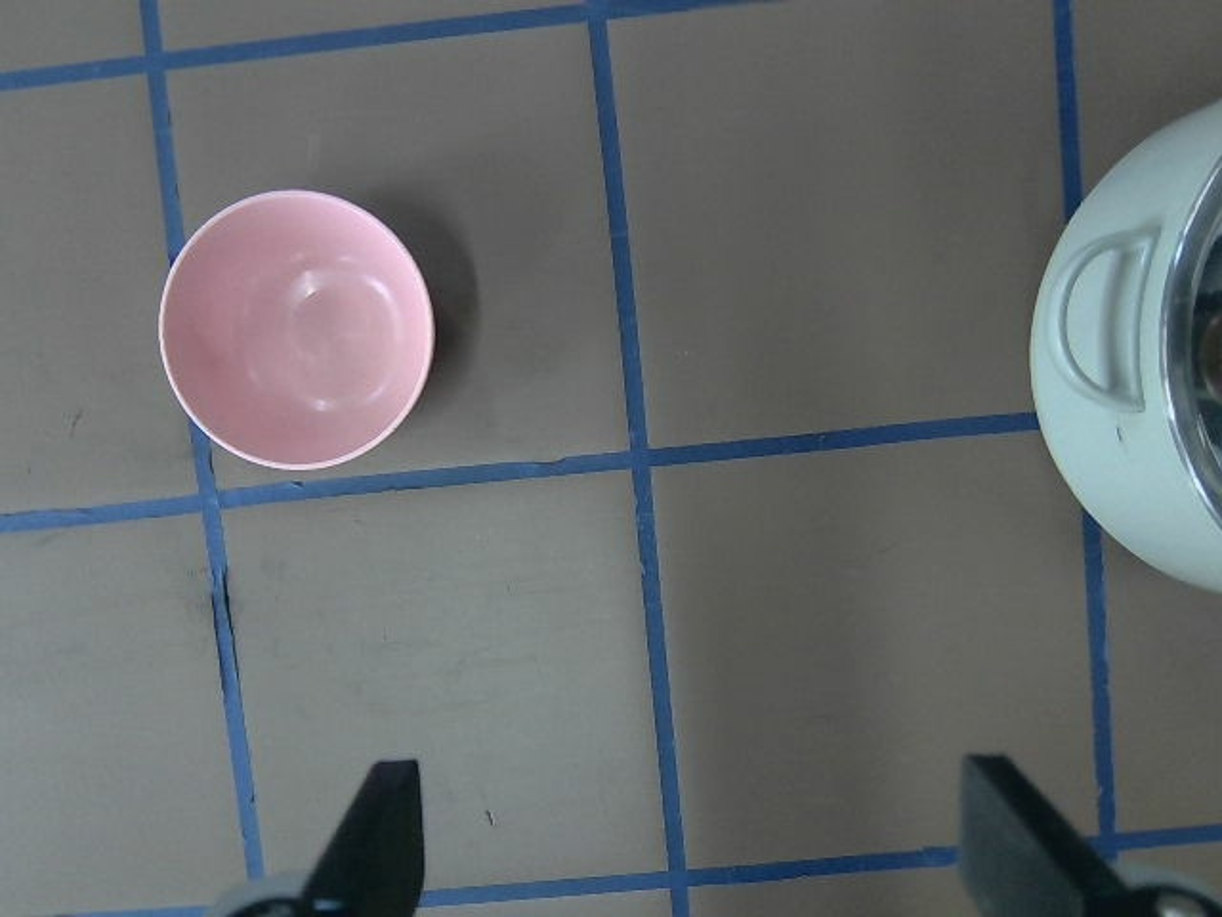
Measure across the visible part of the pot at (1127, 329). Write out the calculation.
Physical span ≈ 18.5 cm
Opposite edges: (1126, 155), (1126, 547)
Span in pixels = 547 − 155 = 392 px
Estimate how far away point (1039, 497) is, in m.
0.479
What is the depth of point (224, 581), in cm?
49.5
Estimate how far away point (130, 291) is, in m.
0.486
